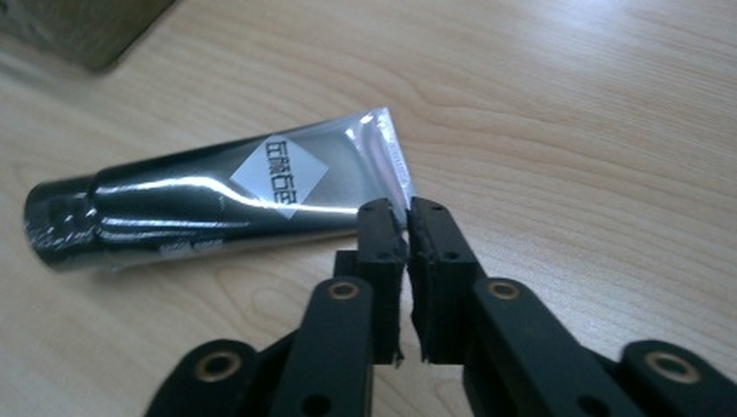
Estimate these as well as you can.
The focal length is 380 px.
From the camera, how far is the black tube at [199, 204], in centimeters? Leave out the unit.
14.6

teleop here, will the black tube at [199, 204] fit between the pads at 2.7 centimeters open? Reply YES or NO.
NO

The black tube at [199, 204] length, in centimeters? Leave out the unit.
14.7

